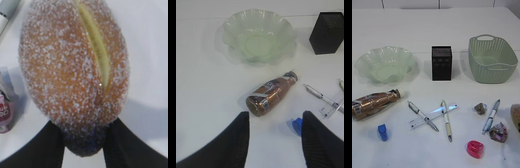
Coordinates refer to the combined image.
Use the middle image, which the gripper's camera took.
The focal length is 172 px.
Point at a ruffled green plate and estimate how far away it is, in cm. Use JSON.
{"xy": [259, 35], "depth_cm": 57.3}
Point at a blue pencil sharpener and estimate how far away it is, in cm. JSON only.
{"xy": [297, 125], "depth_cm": 39.2}
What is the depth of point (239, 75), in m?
0.477
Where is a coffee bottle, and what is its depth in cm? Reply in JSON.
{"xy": [271, 93], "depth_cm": 39.5}
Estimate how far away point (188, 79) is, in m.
0.447
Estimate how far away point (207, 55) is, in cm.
50.1
